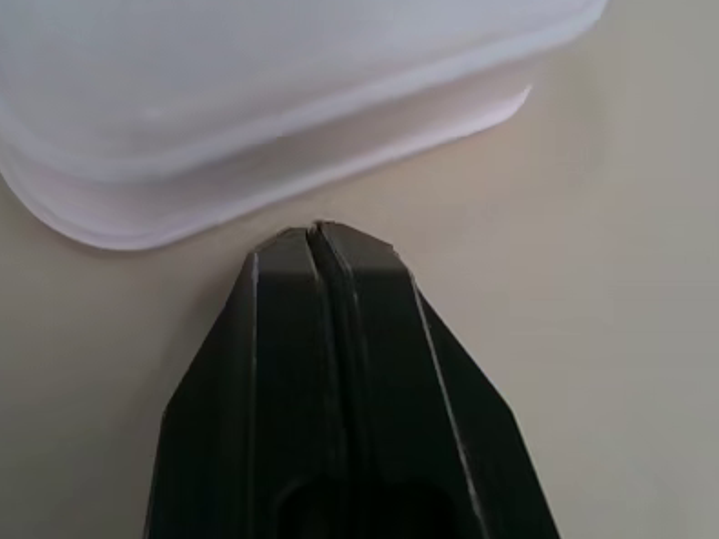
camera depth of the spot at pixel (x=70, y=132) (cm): 7.6
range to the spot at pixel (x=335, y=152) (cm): 9.9
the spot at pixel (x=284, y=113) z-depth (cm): 8.4
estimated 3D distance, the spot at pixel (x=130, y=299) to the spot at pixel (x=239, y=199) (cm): 2.0
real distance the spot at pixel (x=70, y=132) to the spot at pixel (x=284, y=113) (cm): 2.5
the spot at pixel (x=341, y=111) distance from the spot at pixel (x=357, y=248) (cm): 1.9
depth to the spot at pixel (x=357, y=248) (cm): 8.0
